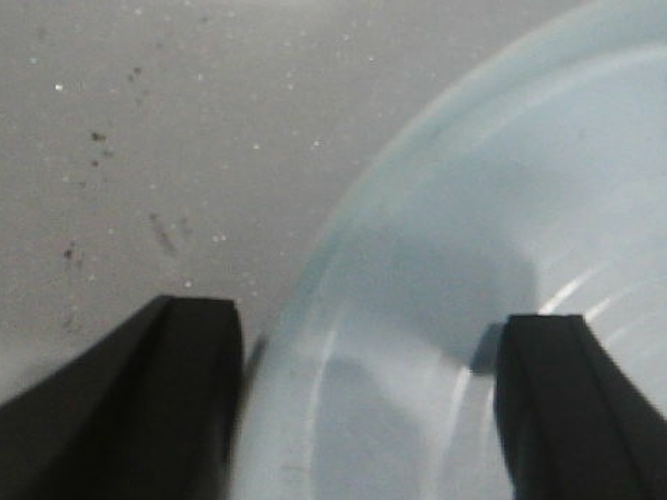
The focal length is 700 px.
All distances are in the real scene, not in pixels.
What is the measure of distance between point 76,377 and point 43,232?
4.3 cm

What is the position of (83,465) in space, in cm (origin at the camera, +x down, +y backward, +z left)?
(2.3, -7.9, 2.6)

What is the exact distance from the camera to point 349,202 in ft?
0.41

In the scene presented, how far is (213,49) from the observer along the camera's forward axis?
11.7cm

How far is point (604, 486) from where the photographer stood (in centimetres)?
7.9

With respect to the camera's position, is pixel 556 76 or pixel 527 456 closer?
pixel 527 456

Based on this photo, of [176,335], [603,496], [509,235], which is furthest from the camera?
[509,235]

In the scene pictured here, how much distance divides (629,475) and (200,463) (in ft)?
0.16

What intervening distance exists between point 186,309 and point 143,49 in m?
0.04

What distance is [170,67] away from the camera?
0.12 m

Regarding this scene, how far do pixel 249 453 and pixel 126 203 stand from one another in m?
0.05

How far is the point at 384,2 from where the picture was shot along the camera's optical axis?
0.12m

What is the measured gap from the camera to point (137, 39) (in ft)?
0.38

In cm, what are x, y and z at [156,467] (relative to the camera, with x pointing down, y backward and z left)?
(2.4, -8.3, 2.0)

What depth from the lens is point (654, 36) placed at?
0.390ft

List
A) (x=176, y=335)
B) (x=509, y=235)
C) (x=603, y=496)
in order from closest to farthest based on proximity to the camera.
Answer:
(x=603, y=496)
(x=176, y=335)
(x=509, y=235)

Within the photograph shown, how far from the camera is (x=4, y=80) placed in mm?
116

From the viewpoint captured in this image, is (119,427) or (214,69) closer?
(119,427)

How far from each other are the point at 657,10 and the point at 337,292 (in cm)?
7.6

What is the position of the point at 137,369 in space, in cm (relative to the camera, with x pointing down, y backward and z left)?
(1.5, -9.6, 2.5)

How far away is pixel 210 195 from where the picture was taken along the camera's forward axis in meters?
0.12

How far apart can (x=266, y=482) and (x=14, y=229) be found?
0.06 m

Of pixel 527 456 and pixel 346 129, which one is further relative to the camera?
pixel 346 129
